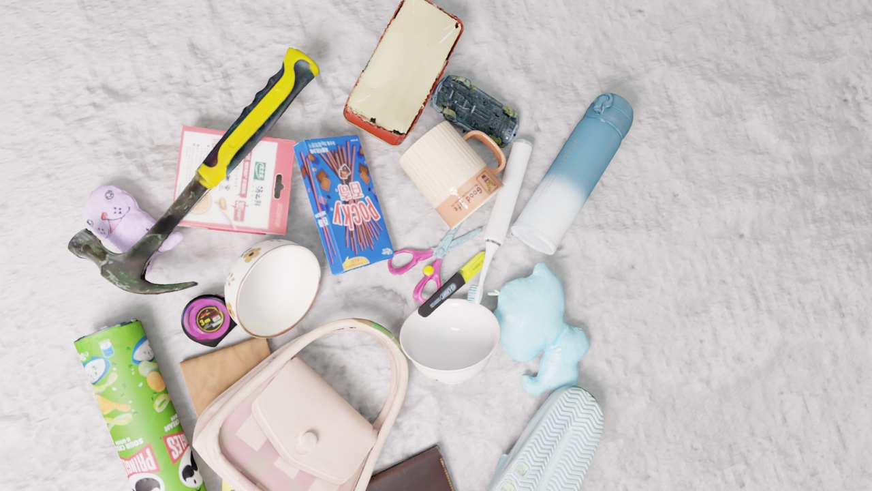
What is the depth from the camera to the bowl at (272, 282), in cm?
70.6
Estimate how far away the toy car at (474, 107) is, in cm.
79.4
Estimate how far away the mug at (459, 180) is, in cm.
76.0
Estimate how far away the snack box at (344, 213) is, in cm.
73.7
